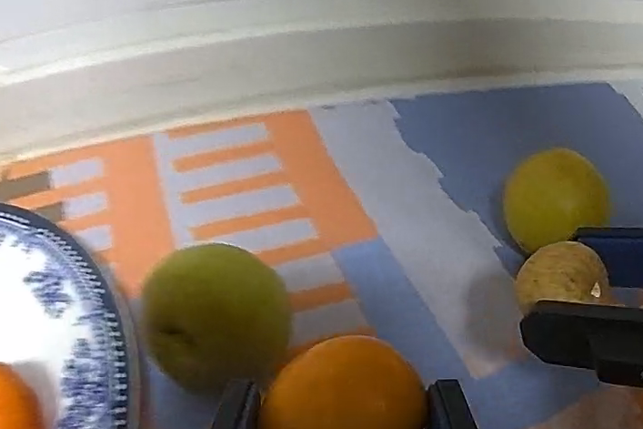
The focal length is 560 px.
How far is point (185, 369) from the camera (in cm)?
16.2
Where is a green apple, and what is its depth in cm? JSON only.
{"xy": [217, 315], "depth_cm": 15.8}
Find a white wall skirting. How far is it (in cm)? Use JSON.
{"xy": [258, 45], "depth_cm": 29.7}
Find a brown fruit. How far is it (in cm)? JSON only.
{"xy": [560, 272], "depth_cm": 15.2}
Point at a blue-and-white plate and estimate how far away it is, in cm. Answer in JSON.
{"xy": [76, 272], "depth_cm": 19.8}
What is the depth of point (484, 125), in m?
0.316
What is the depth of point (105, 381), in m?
0.167
